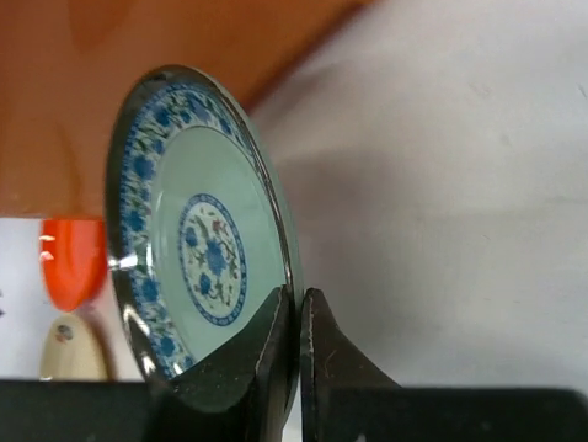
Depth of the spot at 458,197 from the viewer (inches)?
7.8
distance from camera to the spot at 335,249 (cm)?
24.5
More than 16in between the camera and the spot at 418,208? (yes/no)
No
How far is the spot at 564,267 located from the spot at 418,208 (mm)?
65
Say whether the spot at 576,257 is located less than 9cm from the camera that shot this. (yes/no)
No
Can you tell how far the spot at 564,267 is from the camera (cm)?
16.5
